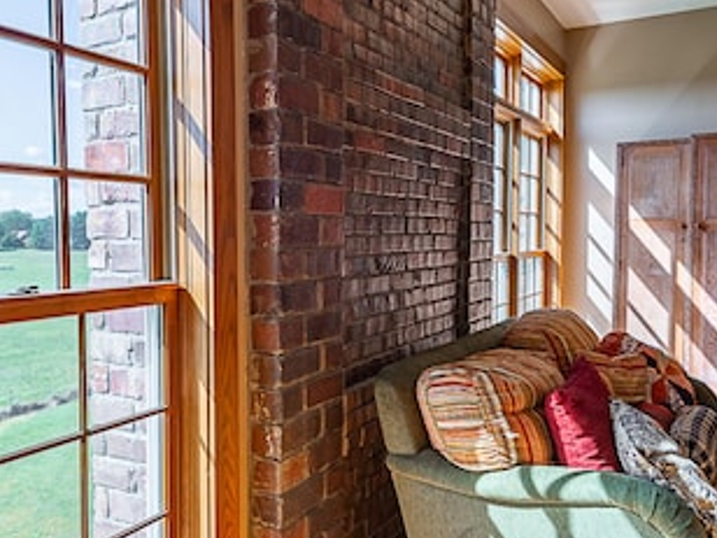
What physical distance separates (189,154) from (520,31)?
3.08m

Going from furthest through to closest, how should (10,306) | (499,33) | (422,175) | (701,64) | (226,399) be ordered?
(701,64)
(499,33)
(422,175)
(226,399)
(10,306)

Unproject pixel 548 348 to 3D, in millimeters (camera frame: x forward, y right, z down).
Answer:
(2690, 733, 307)

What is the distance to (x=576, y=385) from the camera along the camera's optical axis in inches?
81.7

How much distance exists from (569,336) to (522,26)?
2240mm

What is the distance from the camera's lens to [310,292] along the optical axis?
1962 millimetres

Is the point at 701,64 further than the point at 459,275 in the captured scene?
Yes

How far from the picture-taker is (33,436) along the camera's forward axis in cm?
144

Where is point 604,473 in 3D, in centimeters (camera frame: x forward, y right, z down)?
(179, 63, 53)

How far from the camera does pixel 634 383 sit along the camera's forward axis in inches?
105

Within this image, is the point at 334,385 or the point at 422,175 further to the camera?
the point at 422,175

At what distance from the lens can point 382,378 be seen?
6.84 feet

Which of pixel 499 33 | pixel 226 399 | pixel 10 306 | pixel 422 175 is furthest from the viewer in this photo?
pixel 499 33

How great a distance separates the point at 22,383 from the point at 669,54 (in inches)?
194

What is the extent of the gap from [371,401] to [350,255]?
536 mm

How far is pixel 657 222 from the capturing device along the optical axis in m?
4.54

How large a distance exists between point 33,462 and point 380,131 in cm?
152

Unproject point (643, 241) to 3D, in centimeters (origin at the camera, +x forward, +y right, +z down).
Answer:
(460, 188, -19)

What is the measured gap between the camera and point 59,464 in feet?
4.92

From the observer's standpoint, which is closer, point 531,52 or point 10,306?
point 10,306

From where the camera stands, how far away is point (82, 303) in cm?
152

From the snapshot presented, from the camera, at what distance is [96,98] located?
161cm

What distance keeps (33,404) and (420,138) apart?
1748mm
